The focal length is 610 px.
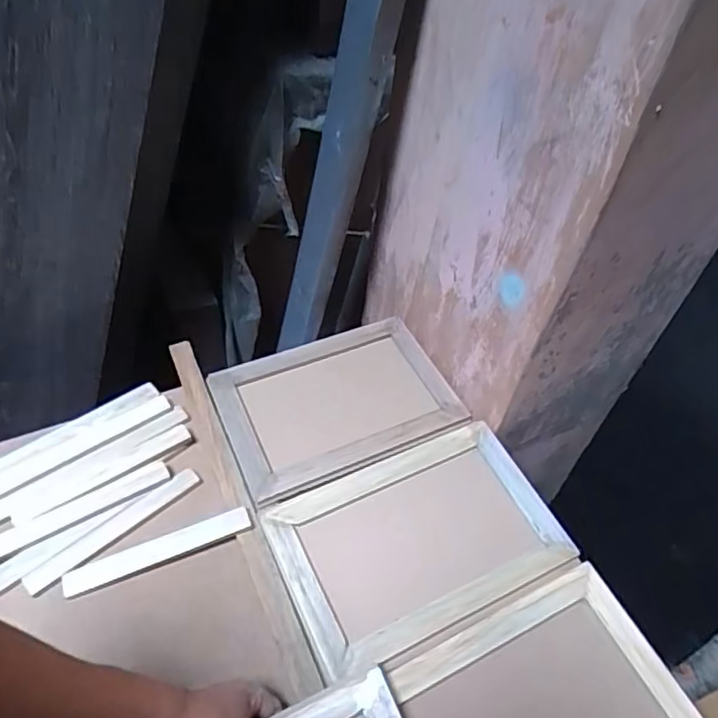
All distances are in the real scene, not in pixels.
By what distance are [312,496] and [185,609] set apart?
0.178 metres

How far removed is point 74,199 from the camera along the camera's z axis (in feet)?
2.269

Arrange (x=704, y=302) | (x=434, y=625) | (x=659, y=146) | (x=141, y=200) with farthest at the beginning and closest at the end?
(x=141, y=200)
(x=704, y=302)
(x=434, y=625)
(x=659, y=146)

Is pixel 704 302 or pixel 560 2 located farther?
pixel 704 302

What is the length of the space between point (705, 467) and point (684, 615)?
0.644ft

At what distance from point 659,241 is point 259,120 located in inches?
22.65

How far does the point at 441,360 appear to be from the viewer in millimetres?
851

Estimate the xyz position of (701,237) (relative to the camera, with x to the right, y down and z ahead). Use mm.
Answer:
(357, -127, 628)

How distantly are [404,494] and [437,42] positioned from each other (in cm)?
51.8

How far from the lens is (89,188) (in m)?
0.686

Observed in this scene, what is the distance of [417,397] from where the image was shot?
81.4cm

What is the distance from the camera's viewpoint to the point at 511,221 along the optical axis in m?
0.631

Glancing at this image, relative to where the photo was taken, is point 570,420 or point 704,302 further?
point 570,420

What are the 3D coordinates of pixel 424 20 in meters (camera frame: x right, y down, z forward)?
(0.076, -0.393, 0.705)

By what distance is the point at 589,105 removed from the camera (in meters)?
0.501

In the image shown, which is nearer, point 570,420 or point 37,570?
point 37,570

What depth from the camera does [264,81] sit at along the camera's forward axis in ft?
2.702

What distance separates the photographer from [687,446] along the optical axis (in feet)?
2.477

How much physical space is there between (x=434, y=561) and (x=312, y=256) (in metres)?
0.492

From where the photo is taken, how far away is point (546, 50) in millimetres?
536

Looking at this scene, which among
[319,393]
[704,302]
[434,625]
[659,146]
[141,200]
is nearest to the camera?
[659,146]

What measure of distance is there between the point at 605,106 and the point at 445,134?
0.254m

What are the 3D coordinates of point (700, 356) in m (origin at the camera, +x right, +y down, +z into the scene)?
(0.405, -0.003, 0.711)
